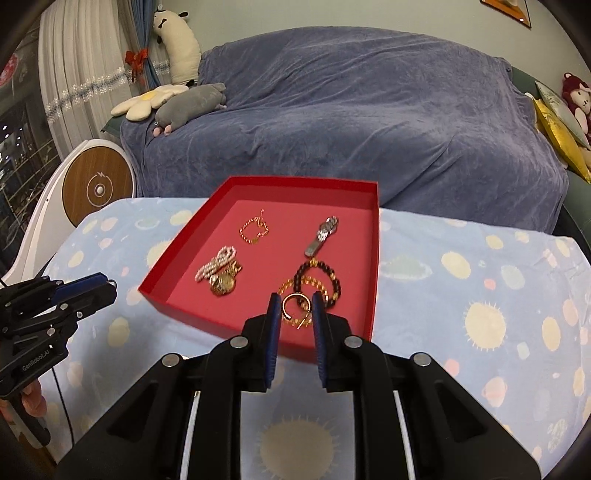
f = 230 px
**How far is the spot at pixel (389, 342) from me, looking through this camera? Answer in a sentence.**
The z-distance from the camera to the spot at pixel (389, 342) is 7.5 in.

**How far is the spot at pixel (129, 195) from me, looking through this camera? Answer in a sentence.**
The z-distance from the camera to the spot at pixel (129, 195) is 39.5 in.

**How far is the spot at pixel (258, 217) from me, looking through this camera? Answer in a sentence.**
The z-distance from the camera to the spot at pixel (258, 217) is 13.9 in.

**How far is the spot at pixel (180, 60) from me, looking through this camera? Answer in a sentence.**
The z-distance from the camera to the spot at pixel (180, 60) is 46.1 in.

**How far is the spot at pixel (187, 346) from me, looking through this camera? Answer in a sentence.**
The z-distance from the camera to the spot at pixel (187, 346) is 8.0 in.

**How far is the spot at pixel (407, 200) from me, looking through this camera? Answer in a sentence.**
The z-distance from the camera to the spot at pixel (407, 200) is 28.1 in.

